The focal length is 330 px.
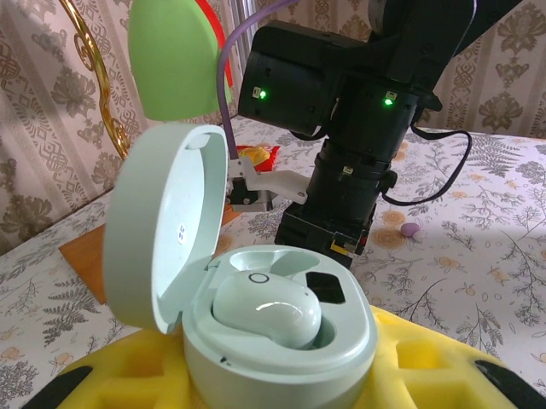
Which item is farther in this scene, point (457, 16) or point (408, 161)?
point (408, 161)

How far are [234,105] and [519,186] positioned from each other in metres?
0.614

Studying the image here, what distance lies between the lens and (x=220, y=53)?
11.11 inches

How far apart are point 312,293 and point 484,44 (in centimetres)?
67.7

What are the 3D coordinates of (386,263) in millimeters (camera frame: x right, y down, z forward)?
(118, 63, 357)

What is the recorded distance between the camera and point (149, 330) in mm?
67

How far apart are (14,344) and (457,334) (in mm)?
412

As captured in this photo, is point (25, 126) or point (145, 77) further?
point (25, 126)

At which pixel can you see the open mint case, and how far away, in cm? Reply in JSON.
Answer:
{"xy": [281, 345], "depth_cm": 6.0}

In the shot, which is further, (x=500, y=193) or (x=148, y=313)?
(x=500, y=193)

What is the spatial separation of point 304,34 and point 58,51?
0.433 metres

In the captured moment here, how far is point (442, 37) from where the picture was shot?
18.1 cm

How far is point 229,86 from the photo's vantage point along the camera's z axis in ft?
1.081

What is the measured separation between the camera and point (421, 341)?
69 millimetres

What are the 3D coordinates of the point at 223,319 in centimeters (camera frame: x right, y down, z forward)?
(-1.0, 2.2, 6.3)

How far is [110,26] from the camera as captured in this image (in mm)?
523

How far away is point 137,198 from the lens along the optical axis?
0.202 feet

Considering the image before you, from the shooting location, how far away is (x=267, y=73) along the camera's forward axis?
0.724ft
